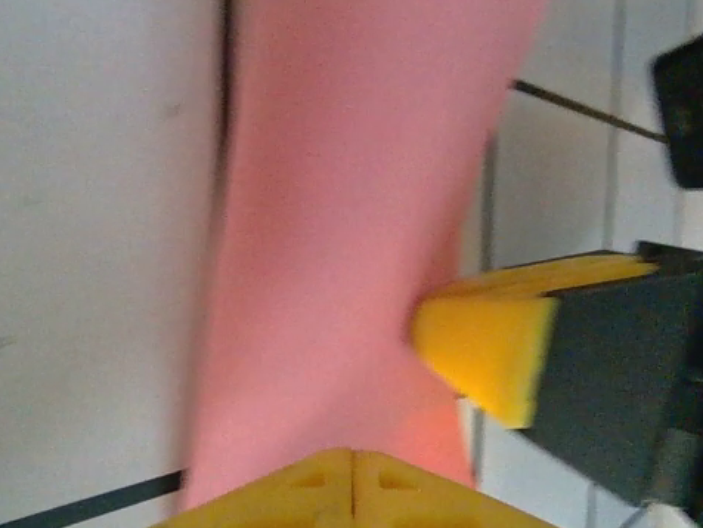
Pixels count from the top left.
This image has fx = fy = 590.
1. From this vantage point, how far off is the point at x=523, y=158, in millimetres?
204 mm
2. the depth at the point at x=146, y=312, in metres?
0.107 m
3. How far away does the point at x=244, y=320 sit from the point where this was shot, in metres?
0.124 m
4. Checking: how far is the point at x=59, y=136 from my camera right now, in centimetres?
9.5 cm
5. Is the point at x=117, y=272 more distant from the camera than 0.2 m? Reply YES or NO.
NO
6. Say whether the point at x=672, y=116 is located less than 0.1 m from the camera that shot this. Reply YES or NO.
NO
